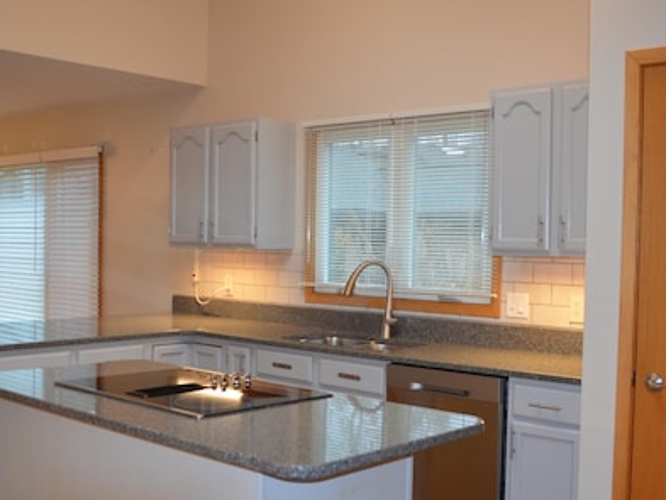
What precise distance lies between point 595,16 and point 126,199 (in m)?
4.02

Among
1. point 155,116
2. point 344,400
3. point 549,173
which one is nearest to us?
point 344,400

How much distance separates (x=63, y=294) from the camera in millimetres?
6870

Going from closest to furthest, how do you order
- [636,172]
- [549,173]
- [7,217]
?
1. [636,172]
2. [549,173]
3. [7,217]

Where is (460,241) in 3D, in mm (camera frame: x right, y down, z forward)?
(653, -43, 4383)

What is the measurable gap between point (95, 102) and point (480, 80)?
3355 mm

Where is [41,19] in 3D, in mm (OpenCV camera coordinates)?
(-1608, -1270, 4775)

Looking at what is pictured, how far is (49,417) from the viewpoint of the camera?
268 centimetres

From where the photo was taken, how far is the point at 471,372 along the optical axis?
3551 millimetres

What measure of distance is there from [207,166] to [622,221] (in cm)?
273

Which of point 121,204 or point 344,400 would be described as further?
point 121,204

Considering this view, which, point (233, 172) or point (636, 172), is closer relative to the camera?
point (636, 172)

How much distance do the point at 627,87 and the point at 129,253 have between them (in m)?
4.14

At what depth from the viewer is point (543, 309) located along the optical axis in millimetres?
4036

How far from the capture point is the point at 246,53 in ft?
18.0

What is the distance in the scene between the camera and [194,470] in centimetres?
215

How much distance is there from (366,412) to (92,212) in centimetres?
469

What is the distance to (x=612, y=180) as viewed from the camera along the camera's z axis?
124 inches

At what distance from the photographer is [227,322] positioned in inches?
207

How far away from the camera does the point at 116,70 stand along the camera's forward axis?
205 inches

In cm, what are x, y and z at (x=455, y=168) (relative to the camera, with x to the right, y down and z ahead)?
(62, -42, 439)

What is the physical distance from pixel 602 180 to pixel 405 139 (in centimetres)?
160

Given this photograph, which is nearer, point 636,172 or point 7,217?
point 636,172
